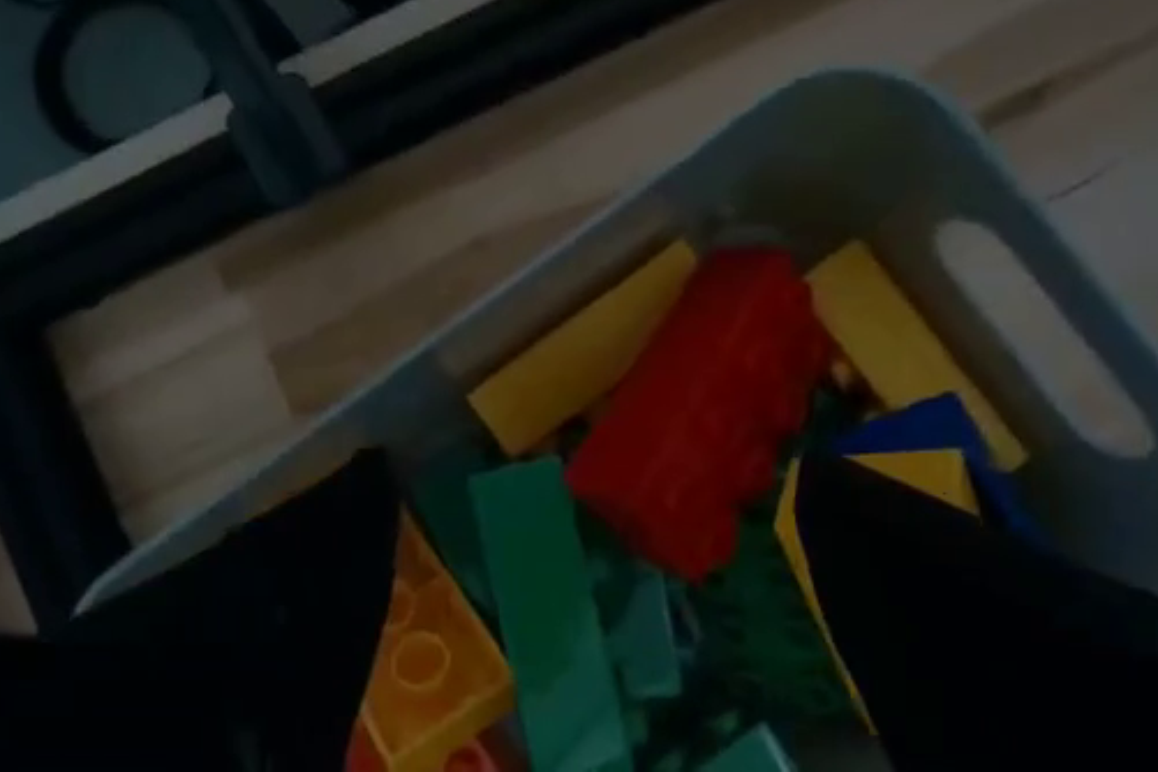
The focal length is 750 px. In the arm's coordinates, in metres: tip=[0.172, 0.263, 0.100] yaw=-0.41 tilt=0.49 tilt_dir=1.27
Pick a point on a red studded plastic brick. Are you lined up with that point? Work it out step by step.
Red studded plastic brick: at (678, 451)
Spot straight below the gripper: (606, 487)
Offset right in the picture: about 0.013 m
Offset up in the picture: about 0.007 m
Picture right, in the arm's axes = (cos(yaw), sin(yaw)) = (cos(-0.41), sin(-0.41)) = (0.917, -0.399)
Picture up, in the arm's axes = (-sin(yaw), cos(yaw)) = (0.399, 0.917)
Move = offset right * picture right + offset up * picture up = 0.013 * (0.917, -0.399) + 0.007 * (0.399, 0.917) = (0.015, 0.001) m
Target = tip + move = (0.172, 0.263) + (0.015, 0.001) = (0.187, 0.264) m
Length of the move = sqrt(0.015^2 + 0.001^2) = 0.015 m
Lined up (within 0.02 m)? 0.015 < 0.02, so yes
